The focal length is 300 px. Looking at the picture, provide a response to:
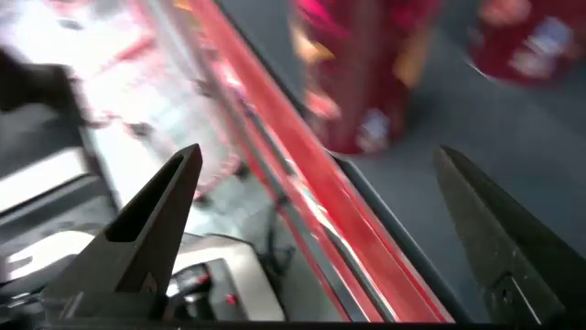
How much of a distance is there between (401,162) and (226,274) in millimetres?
801

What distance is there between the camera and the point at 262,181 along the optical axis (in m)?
1.229

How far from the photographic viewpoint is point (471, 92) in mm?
222

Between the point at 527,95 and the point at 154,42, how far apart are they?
5.779 ft

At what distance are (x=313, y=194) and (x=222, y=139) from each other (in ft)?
3.651

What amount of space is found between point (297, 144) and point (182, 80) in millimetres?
1397

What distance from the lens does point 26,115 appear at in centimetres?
45.3

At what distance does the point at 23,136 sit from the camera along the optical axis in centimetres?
44.1

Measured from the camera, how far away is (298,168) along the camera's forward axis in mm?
251

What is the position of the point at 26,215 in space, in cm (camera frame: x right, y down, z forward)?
(-34.7, 6.7, 39.5)

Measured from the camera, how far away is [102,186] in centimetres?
41.6

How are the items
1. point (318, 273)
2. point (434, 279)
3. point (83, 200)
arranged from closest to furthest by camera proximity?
point (434, 279), point (83, 200), point (318, 273)

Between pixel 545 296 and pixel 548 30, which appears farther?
pixel 548 30

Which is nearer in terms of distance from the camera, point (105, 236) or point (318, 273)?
point (105, 236)

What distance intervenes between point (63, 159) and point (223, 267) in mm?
590

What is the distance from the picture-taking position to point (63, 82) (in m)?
0.492

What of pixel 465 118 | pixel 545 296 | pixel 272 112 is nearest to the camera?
pixel 545 296

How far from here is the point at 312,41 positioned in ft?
0.431

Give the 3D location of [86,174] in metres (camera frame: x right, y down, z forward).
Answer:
(-0.276, 0.013, 0.407)

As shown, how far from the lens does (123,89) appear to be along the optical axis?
1.524 metres

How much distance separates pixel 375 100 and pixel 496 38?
11.8cm

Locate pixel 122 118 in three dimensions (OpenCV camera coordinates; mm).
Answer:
(-807, -223, 1444)

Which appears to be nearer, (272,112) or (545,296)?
(545,296)
